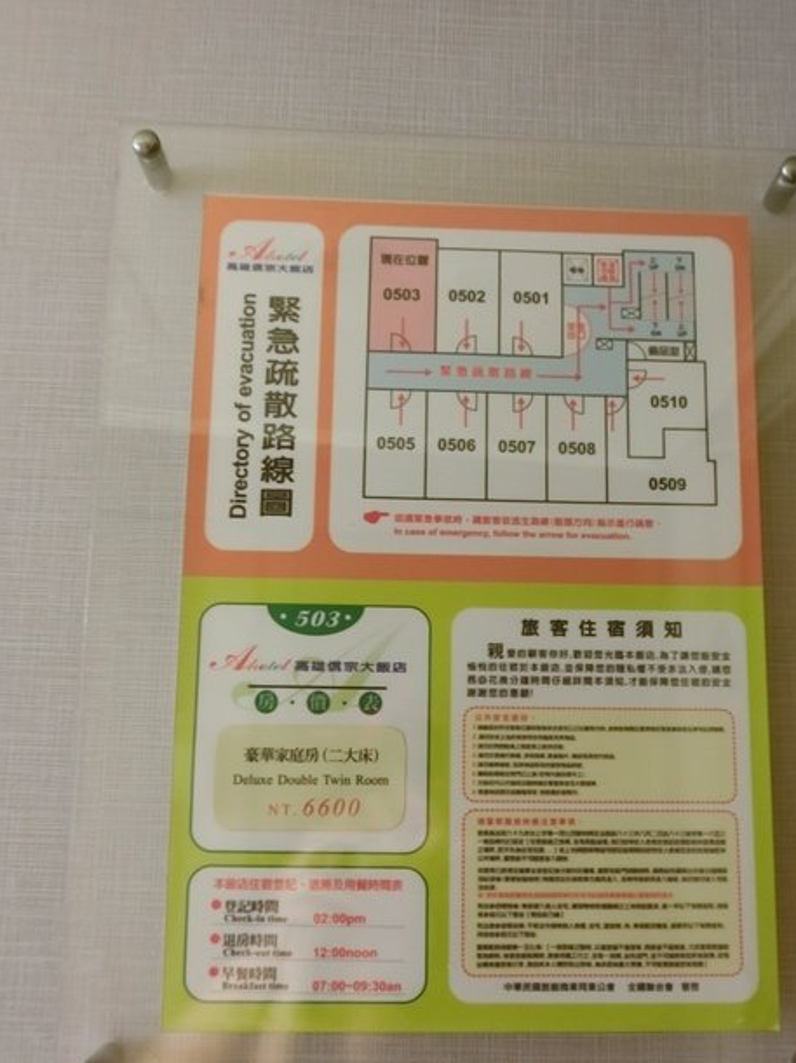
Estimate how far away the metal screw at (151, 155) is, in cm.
39.9
